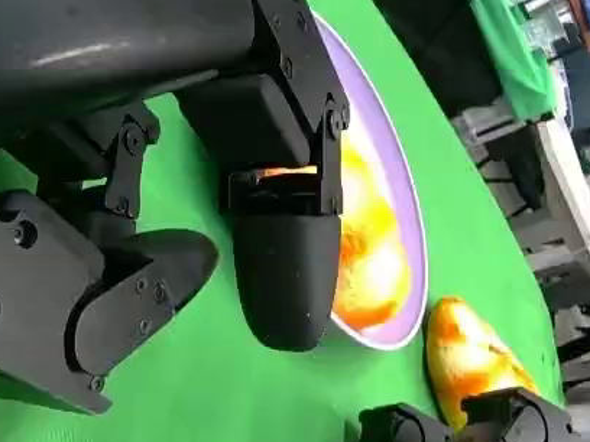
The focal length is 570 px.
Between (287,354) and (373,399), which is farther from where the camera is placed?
(373,399)

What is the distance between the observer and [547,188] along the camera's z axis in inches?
47.94

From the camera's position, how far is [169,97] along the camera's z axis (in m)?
0.238

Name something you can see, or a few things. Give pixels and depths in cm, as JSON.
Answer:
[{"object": "plate", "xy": [395, 185], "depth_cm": 38.5}]

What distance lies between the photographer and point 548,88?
101.2cm

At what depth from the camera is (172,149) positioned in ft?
0.746

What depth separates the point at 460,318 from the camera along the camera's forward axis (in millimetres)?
381

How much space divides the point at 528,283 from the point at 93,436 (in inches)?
27.48

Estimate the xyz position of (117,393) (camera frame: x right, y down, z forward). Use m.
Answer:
(-0.053, 0.052, 0.168)

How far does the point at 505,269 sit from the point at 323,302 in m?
0.572

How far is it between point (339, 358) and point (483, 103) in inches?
33.88

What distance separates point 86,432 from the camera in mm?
154

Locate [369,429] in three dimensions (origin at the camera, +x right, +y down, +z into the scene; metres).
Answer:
(0.032, 0.091, 0.250)

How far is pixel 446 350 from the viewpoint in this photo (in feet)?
1.207

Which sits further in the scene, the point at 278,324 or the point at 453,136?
the point at 453,136

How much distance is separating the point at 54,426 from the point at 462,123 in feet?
3.355

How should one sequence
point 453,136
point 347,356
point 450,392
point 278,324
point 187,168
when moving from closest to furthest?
point 278,324 → point 187,168 → point 347,356 → point 450,392 → point 453,136

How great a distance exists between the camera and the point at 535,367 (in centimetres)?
62.3
